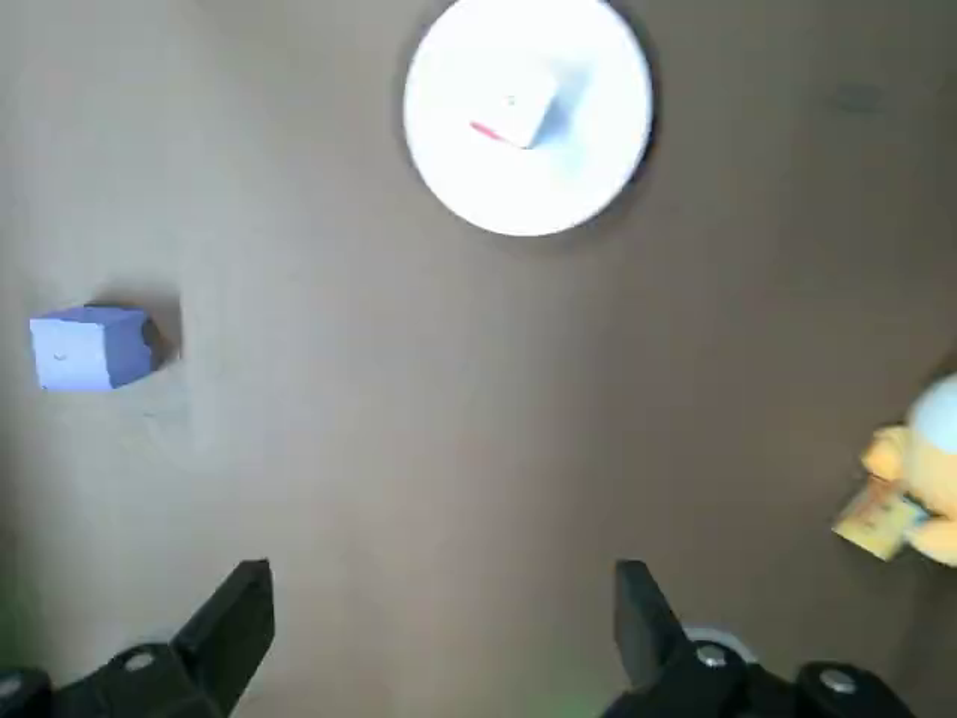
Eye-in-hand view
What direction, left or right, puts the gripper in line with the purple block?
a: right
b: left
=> b
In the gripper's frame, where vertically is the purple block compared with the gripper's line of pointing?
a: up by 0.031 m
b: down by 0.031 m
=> a
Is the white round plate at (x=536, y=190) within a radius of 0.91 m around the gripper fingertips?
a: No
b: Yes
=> b
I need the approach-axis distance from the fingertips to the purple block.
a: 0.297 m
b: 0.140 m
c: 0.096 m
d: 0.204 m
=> a
